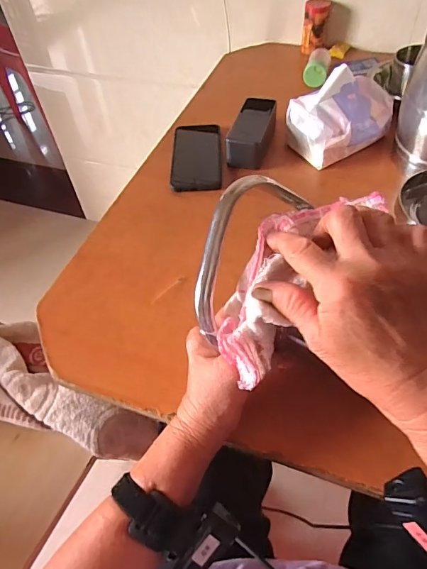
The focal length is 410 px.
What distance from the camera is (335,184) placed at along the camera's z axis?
0.623 meters

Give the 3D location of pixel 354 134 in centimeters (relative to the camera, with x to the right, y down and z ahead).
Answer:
(20.7, -22.0, 60.0)

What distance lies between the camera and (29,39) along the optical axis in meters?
2.059

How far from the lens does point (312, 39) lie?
0.840 meters

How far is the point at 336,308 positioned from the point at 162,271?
294mm

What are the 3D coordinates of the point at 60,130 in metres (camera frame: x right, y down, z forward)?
(-0.473, -0.477, 1.264)

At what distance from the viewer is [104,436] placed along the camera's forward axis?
2.035ft

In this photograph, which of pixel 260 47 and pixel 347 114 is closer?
pixel 347 114

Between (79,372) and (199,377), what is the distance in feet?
0.522

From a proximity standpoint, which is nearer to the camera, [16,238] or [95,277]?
[95,277]

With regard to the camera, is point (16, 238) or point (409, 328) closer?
point (409, 328)

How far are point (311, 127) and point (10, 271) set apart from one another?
1.058 metres

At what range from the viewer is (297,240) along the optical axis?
0.297 meters

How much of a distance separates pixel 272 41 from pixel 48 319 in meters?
0.783

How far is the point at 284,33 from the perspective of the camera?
2.897ft

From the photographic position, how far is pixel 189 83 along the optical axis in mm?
1004

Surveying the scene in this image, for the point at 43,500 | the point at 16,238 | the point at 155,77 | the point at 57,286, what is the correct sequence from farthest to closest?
the point at 16,238
the point at 155,77
the point at 43,500
the point at 57,286

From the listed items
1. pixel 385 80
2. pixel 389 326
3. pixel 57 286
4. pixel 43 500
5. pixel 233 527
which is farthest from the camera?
pixel 385 80

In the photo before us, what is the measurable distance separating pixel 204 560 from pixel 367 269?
0.268 m

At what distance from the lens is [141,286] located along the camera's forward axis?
0.506m

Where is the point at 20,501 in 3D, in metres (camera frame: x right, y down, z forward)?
(-0.271, 0.304, 0.573)

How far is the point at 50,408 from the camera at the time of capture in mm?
619

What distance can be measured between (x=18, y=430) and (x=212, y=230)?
1.650 ft
